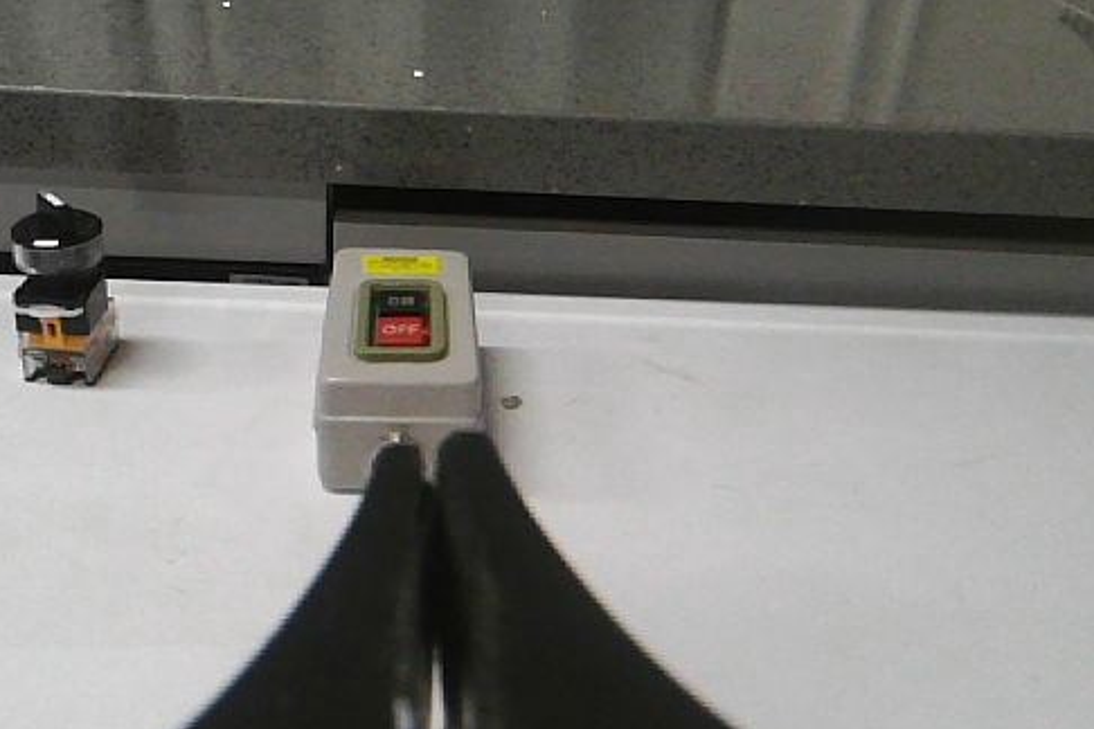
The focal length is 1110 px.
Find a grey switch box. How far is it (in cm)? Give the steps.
Position in the image: (399, 370)
Opposite edges: (320, 369), (480, 369)
Size in pixels = 480 - 320 = 160 px
Real size ≈ 5.6 cm
Distance from the camera = focal length · real size / size in pixels = 1110 · 5.6 / 160 = 38.9 cm
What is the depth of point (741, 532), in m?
0.391
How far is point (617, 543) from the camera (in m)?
0.384
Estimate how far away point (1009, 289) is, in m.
0.543
